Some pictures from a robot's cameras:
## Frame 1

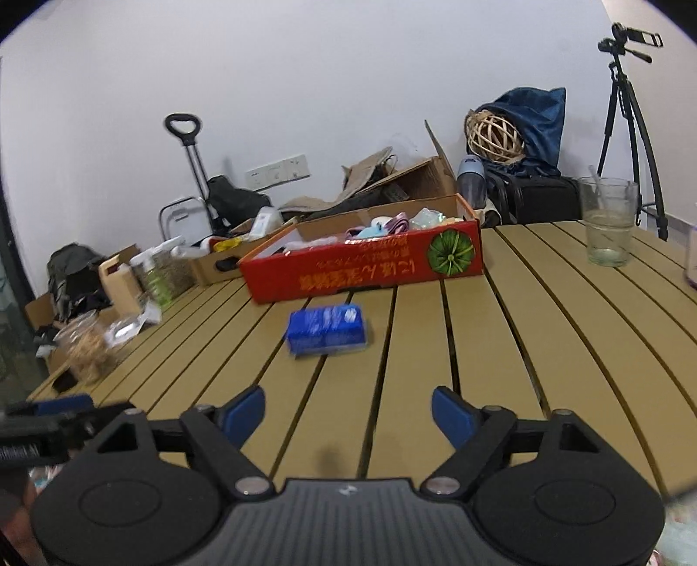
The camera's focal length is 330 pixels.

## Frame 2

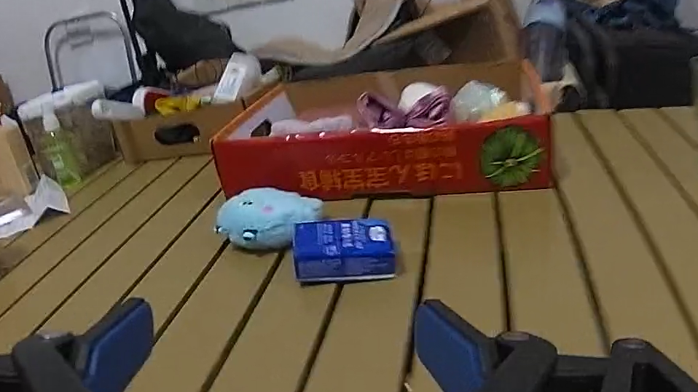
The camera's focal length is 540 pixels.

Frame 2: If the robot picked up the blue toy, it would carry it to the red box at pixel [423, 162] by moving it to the right in the frame.
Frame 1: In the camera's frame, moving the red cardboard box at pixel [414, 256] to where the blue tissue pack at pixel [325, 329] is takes 10.0cm to the left, 8.2cm down and 8.0cm back.
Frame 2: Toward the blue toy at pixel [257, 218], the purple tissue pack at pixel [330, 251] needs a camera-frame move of 5.5cm to the left, 1.9cm up and 6.2cm forward.
